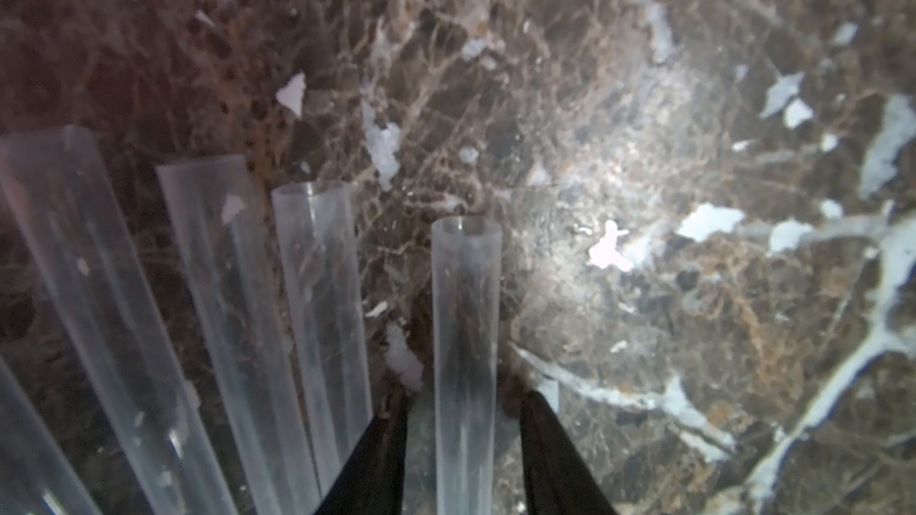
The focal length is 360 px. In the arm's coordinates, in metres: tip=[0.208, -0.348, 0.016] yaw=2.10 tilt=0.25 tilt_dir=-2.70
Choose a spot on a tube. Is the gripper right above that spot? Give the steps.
Tube: pixel (465, 236)
Going straight down, the gripper lands at: (460, 408)
Gap right in the picture ≈ 0.001 m
Gap up in the picture ≈ 0.046 m
Picture right, in the arm's axes = (cos(yaw), sin(yaw)) = (cos(2.10), sin(2.10)) = (-0.505, 0.863)
Picture up, in the arm's axes = (-sin(yaw), cos(yaw)) = (-0.863, -0.505)
Move = gap right * picture right + gap up * picture up = 0.001 * (-0.505, 0.863) + 0.046 * (-0.863, -0.505) = (-0.040, -0.022) m
Target = tip + move = (0.208, -0.348) + (-0.040, -0.022) = (0.168, -0.370) m
Length of the move = sqrt((-0.040)^2 + (-0.022)^2) = 0.046 m
Lined up (within 0.02 m)? 0.046 >= 0.02, so no
